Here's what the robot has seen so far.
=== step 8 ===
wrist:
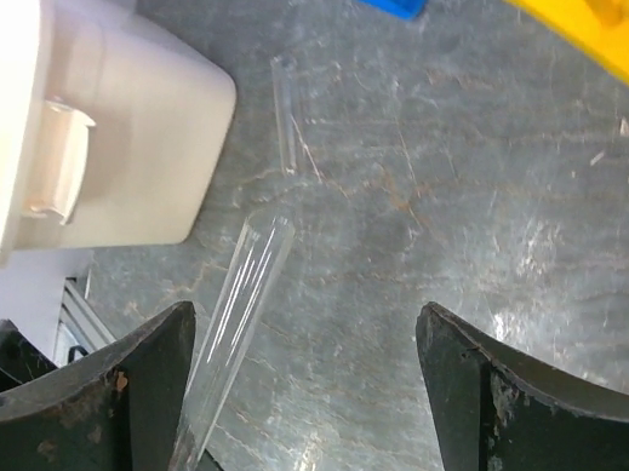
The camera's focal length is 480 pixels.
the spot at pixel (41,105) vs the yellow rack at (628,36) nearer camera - The yellow rack at (628,36)
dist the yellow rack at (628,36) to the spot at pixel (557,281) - 12 cm
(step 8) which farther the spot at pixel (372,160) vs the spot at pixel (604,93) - The spot at pixel (372,160)
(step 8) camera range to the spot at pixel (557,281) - 25 cm
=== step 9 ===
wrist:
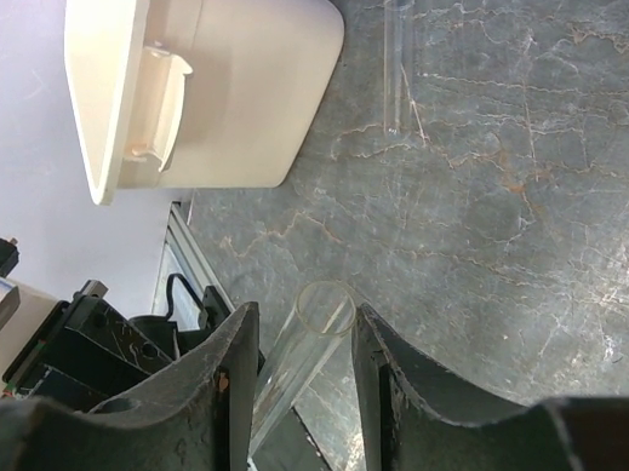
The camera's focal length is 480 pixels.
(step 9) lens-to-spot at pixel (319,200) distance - 44 cm
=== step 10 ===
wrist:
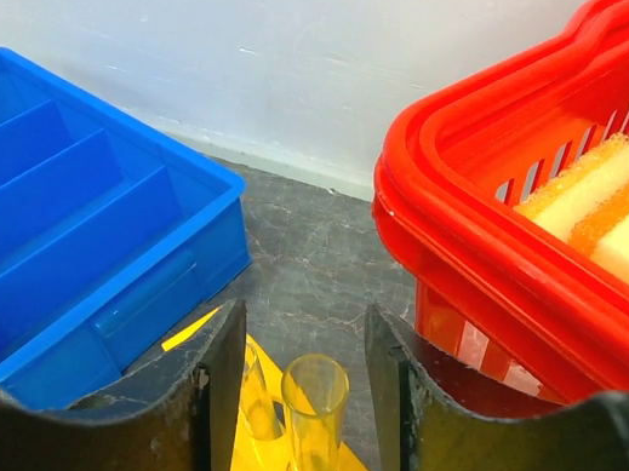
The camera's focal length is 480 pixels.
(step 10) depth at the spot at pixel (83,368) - 28 cm
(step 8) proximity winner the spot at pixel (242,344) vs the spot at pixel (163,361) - The spot at pixel (163,361)
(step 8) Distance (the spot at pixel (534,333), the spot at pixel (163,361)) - 21 cm
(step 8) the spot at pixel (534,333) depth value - 26 cm
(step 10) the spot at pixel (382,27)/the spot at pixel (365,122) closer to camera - The spot at pixel (382,27)
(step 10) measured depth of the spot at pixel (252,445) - 21 cm
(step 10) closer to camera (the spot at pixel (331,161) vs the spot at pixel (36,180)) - The spot at pixel (36,180)
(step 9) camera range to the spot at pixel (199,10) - 33 cm
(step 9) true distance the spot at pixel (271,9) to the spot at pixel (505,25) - 17 cm
